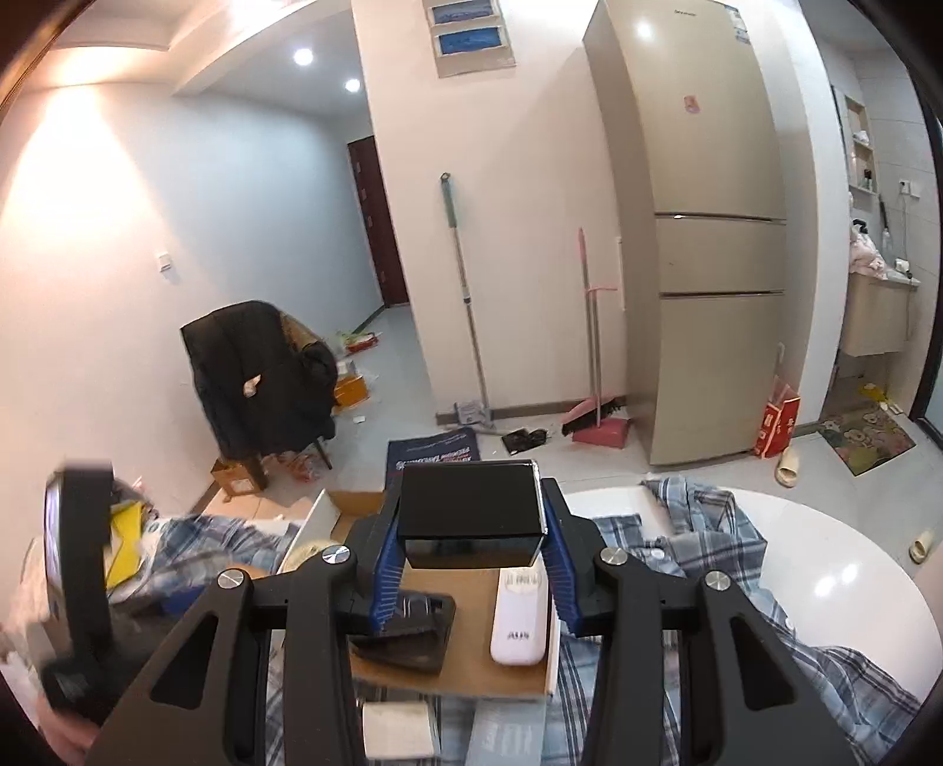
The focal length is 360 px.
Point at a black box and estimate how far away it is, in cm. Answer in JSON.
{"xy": [463, 514], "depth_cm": 9.8}
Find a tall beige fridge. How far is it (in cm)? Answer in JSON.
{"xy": [679, 121], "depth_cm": 68.0}
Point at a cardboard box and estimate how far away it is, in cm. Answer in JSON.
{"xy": [243, 477], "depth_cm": 152.8}
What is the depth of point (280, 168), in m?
2.281
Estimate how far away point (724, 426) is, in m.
1.150
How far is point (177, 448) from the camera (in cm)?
141.0
